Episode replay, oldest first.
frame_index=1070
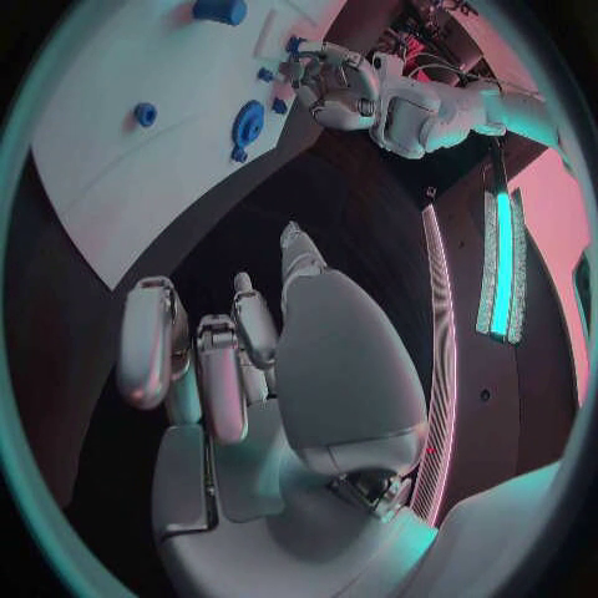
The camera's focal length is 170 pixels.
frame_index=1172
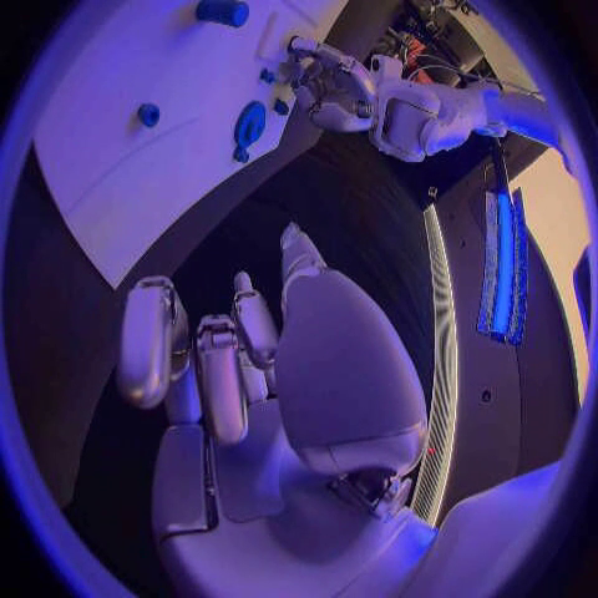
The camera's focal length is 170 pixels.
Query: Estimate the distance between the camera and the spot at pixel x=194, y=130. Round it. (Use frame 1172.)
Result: 0.12 m.
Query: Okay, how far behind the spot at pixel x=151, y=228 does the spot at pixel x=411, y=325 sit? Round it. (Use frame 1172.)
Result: 0.87 m.
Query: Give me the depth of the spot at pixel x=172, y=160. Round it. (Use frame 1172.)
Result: 0.12 m.
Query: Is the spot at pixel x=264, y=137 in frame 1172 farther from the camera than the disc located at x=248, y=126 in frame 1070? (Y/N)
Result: Y.
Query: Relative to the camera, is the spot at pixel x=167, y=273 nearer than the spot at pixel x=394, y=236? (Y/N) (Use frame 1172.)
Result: Y.
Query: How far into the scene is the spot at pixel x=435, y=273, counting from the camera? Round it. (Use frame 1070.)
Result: 1.42 m.
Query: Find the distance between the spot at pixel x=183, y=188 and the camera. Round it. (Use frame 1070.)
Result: 0.17 m.
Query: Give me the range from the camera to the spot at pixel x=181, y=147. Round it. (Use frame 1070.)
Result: 0.13 m.
